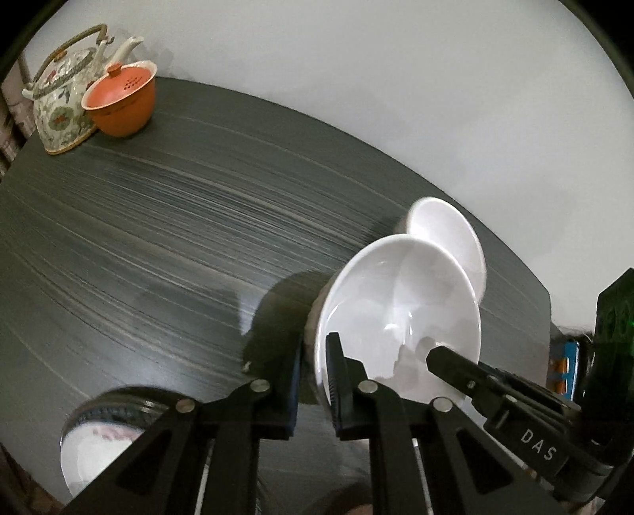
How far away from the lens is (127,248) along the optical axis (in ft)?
0.517

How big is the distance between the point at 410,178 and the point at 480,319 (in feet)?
0.671

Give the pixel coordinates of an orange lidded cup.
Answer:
[123,99]

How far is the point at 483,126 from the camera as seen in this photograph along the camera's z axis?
0.623 feet

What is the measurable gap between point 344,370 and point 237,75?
0.322m

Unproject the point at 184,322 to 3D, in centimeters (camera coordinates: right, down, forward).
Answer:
(-9.7, 3.7, 16.2)

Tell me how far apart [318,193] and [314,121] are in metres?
0.107

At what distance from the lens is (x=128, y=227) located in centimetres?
16.1

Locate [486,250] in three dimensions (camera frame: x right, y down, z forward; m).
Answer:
(0.258, -0.034, 0.298)

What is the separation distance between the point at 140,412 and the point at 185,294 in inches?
4.00

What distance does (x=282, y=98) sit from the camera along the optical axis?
23.9 cm

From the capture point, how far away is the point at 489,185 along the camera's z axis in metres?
0.256

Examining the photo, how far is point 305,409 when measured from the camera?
0.571 ft

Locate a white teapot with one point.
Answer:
(60, 107)

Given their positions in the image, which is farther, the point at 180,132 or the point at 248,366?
the point at 180,132

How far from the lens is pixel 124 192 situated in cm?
16.5

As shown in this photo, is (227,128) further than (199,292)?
Yes

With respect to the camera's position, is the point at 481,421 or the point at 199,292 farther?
the point at 481,421

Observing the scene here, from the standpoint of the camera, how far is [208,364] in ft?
0.527
